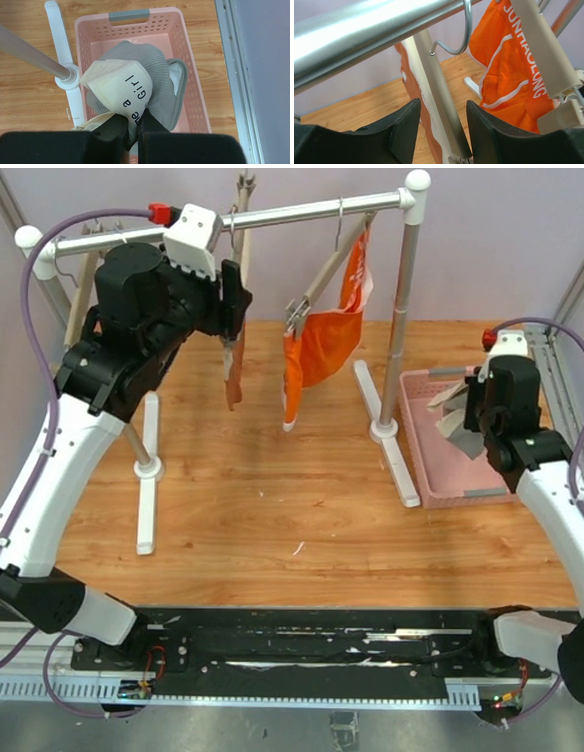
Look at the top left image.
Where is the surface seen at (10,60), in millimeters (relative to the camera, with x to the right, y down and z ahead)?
(-300, -49, 349)

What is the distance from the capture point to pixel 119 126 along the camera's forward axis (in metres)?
0.085

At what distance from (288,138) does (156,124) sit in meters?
0.420

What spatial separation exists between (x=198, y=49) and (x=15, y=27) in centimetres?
43.8

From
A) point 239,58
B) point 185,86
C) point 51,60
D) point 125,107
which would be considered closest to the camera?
point 125,107

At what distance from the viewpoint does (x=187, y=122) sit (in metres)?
0.357

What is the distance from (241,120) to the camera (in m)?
0.387

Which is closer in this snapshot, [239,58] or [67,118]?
[67,118]

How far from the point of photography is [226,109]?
0.377 metres

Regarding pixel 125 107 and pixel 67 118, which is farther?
pixel 67 118

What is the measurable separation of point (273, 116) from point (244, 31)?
239mm

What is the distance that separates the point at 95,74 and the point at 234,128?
370mm

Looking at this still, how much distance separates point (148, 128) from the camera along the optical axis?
0.083 meters

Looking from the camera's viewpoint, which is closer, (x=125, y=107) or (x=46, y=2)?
(x=125, y=107)

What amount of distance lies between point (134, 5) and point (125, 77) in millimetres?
360

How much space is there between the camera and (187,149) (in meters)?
0.031

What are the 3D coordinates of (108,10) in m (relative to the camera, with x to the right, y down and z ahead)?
(-0.092, -0.179, 0.397)

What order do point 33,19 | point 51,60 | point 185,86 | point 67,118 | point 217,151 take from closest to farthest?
1. point 217,151
2. point 185,86
3. point 51,60
4. point 67,118
5. point 33,19

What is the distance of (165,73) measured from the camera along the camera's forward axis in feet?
0.430

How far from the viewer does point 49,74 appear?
0.351 metres

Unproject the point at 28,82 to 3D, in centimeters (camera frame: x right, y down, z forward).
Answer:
(-25.5, 0.0, 34.3)

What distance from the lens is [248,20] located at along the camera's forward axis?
44.2cm

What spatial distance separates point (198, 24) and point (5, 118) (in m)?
0.493
